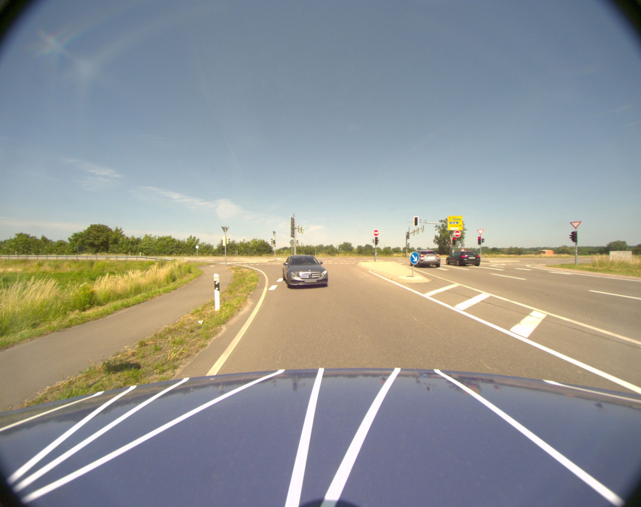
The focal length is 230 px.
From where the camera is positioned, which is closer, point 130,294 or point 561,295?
point 561,295

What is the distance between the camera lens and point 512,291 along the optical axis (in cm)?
854

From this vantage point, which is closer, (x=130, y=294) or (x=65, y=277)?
(x=130, y=294)

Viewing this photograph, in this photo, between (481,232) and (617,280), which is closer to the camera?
(617,280)

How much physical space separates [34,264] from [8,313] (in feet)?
160

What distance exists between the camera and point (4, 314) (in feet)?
19.2

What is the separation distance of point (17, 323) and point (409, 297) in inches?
454

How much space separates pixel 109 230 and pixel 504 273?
89574 millimetres

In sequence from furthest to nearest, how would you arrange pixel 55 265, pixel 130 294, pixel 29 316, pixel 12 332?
pixel 55 265, pixel 130 294, pixel 29 316, pixel 12 332

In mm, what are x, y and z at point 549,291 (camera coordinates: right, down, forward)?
(8263, 1307, 8179)

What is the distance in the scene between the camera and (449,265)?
74.9ft

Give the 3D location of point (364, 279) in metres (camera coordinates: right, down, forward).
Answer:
(2.56, 1.39, 13.47)

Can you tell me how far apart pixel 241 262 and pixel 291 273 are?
76.9 feet

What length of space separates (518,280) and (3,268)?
60.0 metres

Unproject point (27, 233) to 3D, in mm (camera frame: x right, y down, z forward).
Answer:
(-87922, -6632, 67148)

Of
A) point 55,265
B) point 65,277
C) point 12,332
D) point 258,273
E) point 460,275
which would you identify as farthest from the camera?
point 55,265

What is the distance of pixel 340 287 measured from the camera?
10837mm

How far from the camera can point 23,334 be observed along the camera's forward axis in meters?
5.91

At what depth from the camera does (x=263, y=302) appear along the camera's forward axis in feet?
25.8

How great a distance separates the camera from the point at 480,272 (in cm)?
1556

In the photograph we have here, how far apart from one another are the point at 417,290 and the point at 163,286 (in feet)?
44.7

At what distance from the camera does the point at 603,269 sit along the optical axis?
16457 mm

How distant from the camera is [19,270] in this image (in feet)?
109
